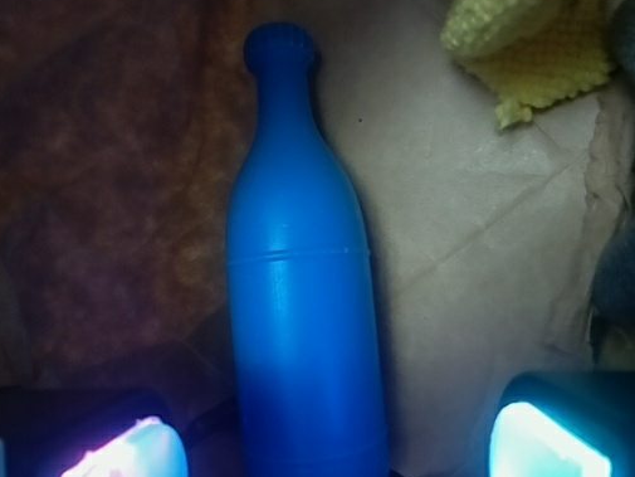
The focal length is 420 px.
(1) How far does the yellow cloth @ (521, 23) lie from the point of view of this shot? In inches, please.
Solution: 2.8
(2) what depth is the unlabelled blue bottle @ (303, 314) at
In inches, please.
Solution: 3.4
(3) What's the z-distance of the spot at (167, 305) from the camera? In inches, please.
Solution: 4.2
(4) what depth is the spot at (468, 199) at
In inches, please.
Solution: 3.6
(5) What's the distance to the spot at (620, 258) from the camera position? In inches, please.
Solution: 3.0
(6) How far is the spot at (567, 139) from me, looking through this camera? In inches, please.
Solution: 3.2
